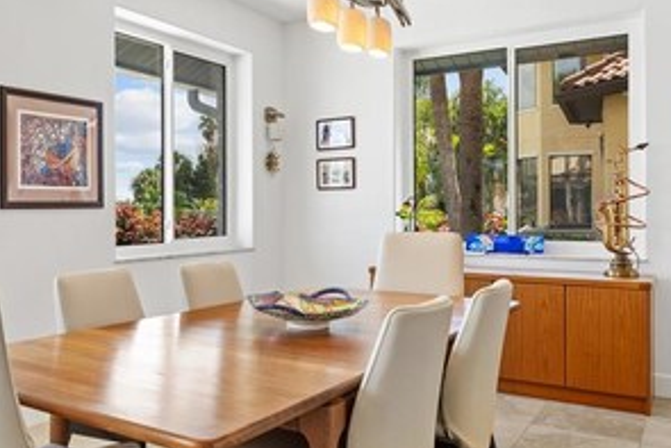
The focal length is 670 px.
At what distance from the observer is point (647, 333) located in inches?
163

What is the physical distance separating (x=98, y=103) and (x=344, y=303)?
205 centimetres

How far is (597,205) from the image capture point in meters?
4.81

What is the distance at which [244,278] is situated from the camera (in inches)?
200

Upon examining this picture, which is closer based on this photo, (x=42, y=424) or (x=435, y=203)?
(x=42, y=424)

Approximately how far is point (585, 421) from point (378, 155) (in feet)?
7.37

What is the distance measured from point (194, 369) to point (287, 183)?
3.96m

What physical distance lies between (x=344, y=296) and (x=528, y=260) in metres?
2.47

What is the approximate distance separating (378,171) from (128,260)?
2123 millimetres

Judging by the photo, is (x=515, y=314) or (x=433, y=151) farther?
(x=433, y=151)

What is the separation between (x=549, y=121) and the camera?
196 inches

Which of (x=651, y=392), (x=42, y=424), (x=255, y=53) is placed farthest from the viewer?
(x=255, y=53)

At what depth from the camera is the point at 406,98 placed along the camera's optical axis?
17.6 feet

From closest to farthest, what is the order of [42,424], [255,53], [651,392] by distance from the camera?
1. [42,424]
2. [651,392]
3. [255,53]

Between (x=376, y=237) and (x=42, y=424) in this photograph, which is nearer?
(x=42, y=424)

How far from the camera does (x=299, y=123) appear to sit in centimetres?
553

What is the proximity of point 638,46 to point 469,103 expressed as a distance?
1.04 metres

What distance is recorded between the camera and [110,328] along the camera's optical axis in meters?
2.19

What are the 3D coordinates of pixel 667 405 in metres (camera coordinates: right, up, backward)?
(1.81, -1.03, -4.36)

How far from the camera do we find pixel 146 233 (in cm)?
432

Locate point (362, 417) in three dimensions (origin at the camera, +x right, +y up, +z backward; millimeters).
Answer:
(51, -451, -1620)

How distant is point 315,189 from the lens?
547 centimetres

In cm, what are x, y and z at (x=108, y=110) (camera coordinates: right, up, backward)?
(-132, 66, -370)
